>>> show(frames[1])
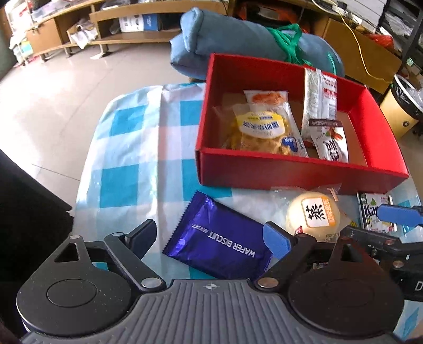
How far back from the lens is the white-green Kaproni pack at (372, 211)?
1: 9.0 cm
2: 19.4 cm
2: 19.4 cm
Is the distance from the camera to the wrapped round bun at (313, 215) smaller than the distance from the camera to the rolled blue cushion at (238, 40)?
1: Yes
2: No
1: Yes
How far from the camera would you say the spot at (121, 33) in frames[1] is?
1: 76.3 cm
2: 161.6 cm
1: 76.3 cm
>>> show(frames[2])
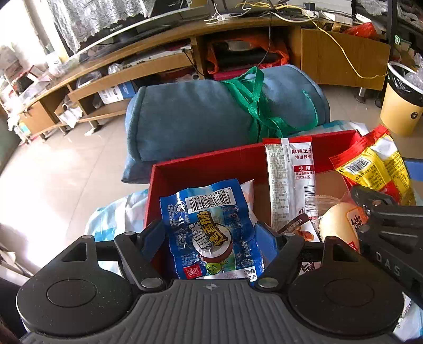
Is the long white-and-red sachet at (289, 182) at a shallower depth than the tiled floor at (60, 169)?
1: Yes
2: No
1: Yes
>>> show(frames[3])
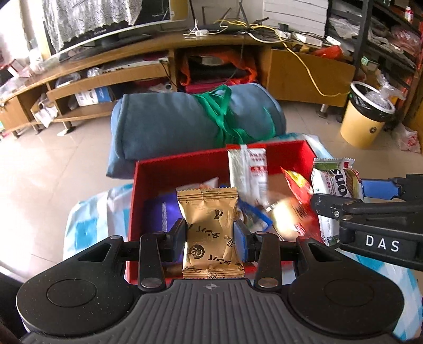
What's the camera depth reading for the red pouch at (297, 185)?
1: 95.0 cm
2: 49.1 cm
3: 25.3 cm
3: 25.3 cm
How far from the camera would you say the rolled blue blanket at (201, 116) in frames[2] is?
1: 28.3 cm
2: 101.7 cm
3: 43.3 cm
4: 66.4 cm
1: 28.3 cm
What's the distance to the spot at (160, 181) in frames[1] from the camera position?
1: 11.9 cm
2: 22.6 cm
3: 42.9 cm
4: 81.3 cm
2: 22.6 cm
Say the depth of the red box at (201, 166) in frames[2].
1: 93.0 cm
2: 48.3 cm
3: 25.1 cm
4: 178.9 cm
3: 25.1 cm
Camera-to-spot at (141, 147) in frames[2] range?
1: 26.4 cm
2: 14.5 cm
1: 26.4 cm
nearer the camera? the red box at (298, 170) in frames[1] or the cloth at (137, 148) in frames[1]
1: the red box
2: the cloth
1: the red box
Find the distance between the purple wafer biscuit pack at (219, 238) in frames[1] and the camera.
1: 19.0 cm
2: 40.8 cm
1: 19.0 cm
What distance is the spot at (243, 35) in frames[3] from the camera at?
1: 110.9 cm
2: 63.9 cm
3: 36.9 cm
2: 63.9 cm
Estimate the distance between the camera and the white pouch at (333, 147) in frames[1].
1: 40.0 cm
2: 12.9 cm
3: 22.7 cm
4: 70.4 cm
3: 22.7 cm
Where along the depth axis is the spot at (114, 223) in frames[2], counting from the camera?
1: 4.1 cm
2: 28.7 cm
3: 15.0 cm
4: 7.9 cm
2: 28.7 cm
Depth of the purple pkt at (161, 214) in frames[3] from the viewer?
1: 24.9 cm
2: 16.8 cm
1: 24.9 cm
